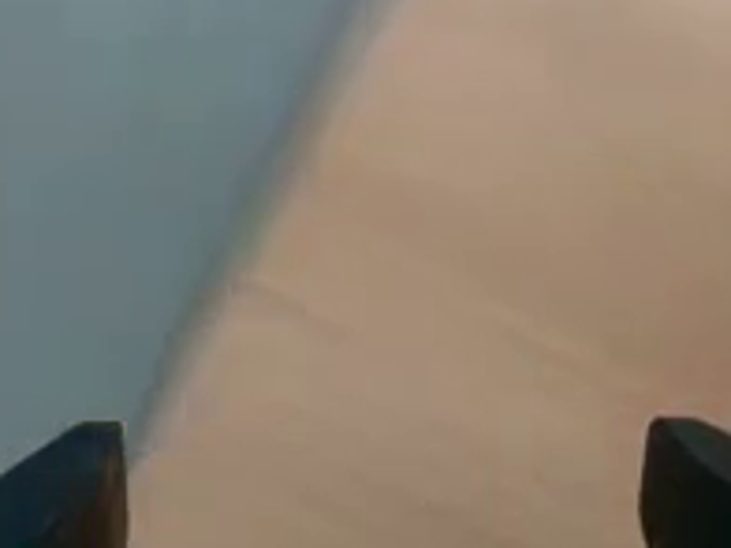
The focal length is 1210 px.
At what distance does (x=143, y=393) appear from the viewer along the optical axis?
0.274m

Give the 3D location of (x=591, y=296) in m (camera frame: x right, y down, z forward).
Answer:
(0.039, 0.004, 0.213)

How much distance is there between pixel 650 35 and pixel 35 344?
15.5 centimetres

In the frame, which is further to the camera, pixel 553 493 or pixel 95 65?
pixel 95 65

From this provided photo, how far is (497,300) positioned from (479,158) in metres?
0.029

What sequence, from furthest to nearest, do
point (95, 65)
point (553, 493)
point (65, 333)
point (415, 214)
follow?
1. point (95, 65)
2. point (65, 333)
3. point (415, 214)
4. point (553, 493)

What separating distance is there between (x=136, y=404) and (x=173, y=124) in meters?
0.072

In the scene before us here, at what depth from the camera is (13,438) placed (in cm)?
27.7

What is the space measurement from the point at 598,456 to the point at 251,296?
69mm

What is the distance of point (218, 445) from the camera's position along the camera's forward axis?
0.713ft

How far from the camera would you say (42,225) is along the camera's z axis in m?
0.298

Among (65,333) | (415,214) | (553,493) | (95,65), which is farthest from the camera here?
(95,65)

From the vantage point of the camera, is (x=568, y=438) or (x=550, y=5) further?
(x=550, y=5)

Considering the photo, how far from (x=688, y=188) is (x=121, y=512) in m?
0.142

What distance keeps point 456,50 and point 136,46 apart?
108 millimetres

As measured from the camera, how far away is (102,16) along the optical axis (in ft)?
1.047

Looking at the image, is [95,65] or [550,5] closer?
[550,5]

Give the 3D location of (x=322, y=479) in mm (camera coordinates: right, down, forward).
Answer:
(-8, 35, 211)

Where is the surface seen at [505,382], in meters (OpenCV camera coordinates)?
(0.024, 0.018, 0.210)

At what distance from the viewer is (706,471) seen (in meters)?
0.095

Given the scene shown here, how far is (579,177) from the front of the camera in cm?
22.2

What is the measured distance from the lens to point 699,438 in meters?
0.101

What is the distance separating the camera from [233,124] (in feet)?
0.973
